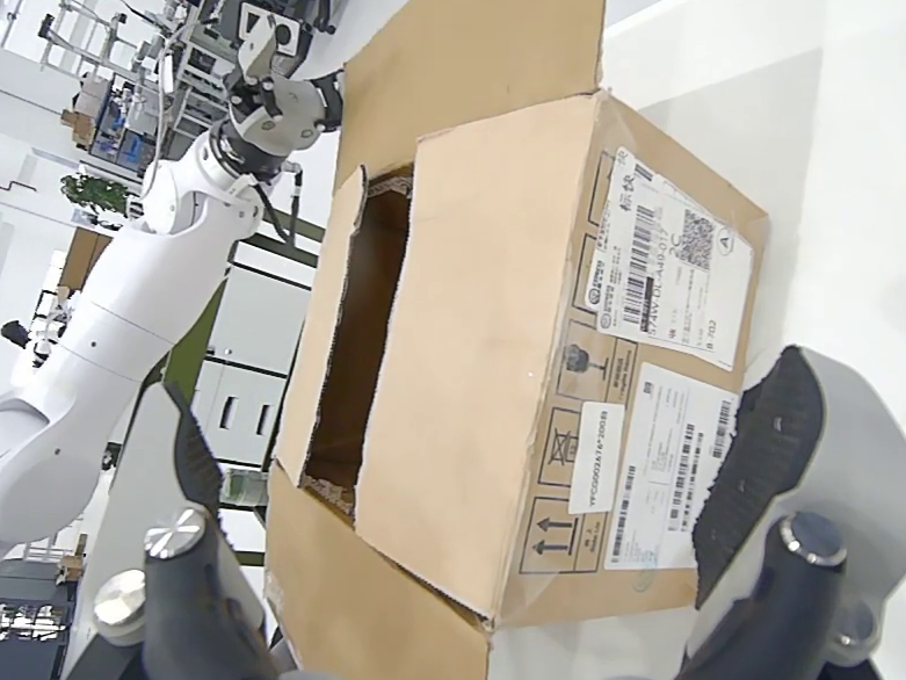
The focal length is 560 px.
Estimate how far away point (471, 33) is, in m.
0.327
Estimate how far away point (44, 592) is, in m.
3.780
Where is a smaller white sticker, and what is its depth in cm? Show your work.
Location: (598, 453)
Opposite edges: (591, 512), (603, 403)
Size in pixels = √((603 − 591)² + (512 − 403)²) = 110 px
Physical size ≈ 4.9 cm
Distance from the camera = focal length × physical size ÷ size in pixels = 560 × 4.9 ÷ 110 = 24.9 cm
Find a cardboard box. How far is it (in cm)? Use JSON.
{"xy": [515, 389], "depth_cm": 23.7}
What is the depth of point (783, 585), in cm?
6.9
